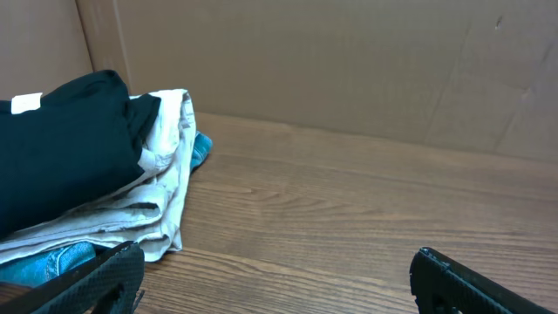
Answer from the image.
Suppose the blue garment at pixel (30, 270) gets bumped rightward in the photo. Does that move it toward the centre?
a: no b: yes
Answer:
b
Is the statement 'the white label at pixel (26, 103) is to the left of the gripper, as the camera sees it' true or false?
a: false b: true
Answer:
b
